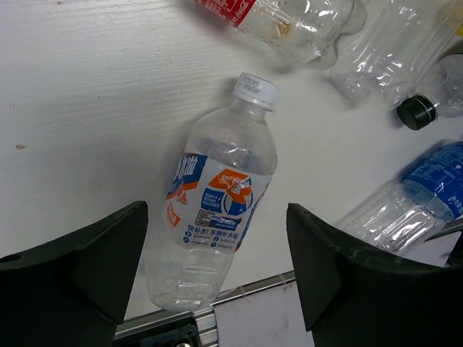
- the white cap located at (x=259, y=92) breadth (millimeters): 16
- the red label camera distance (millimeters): 164
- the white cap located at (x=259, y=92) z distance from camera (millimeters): 189
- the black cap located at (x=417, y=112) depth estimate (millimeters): 268
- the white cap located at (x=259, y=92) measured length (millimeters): 29
